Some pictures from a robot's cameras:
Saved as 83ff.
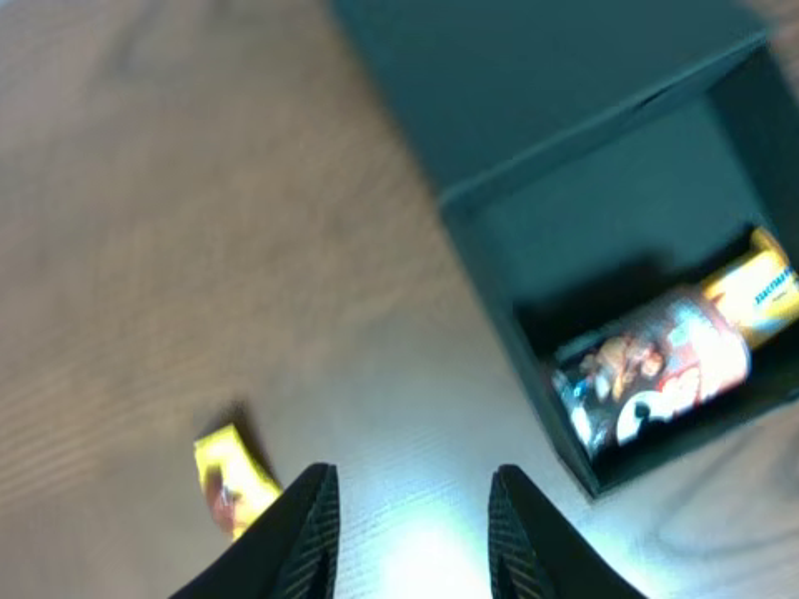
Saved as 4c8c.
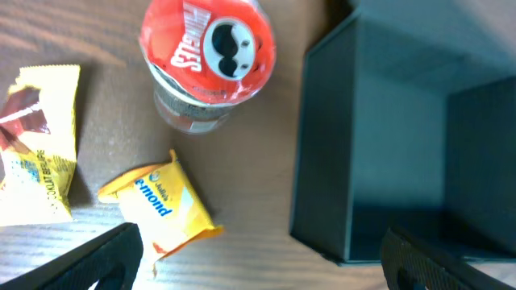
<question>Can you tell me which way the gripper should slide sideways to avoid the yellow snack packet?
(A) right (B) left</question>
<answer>(A)</answer>
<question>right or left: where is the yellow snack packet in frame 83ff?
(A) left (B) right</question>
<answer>(B)</answer>
